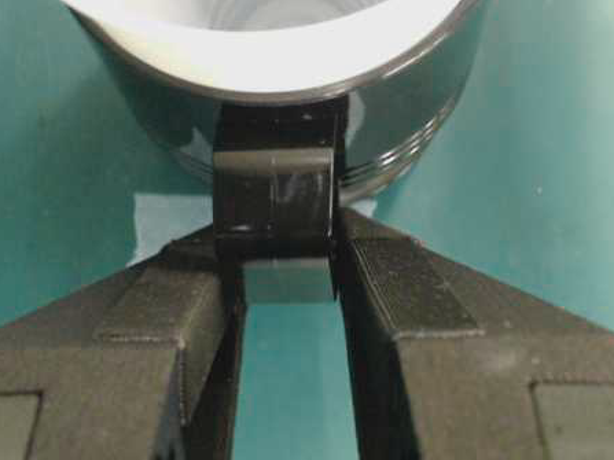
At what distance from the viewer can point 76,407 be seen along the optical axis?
0.272 feet

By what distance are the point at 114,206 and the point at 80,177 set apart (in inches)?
0.41

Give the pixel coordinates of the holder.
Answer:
[419,120]

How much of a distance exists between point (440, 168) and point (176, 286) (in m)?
0.093

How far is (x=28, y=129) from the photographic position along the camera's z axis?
0.641 feet

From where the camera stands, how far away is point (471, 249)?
0.622 ft

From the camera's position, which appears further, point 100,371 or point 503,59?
point 503,59

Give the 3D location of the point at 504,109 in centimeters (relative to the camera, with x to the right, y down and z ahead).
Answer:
(4.4, -2.7, 19.5)

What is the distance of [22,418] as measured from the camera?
8.2 centimetres

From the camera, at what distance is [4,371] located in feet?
0.287

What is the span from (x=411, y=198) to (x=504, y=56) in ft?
0.130

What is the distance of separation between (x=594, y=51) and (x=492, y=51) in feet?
0.076

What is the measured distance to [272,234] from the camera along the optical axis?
12.7 centimetres

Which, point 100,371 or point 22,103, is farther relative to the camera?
point 22,103

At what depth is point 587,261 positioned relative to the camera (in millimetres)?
189

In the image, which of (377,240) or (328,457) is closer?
(377,240)

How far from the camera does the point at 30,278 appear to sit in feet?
0.622

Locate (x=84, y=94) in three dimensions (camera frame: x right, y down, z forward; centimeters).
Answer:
(-5.0, -3.1, 19.7)
